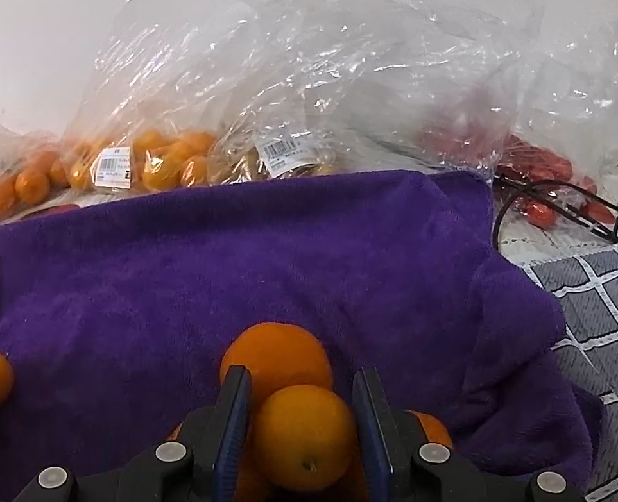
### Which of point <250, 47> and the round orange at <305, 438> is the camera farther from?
point <250, 47>

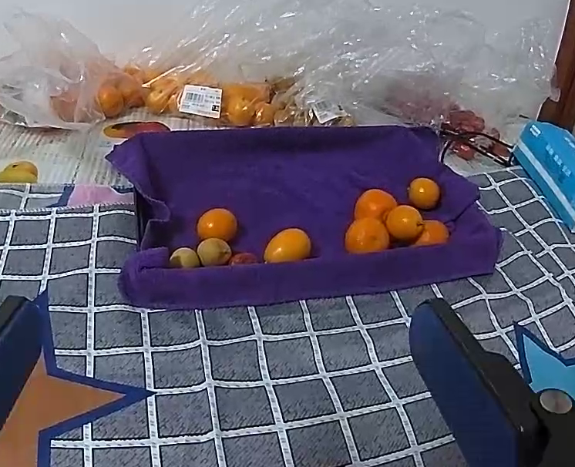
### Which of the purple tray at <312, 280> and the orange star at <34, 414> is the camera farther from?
purple tray

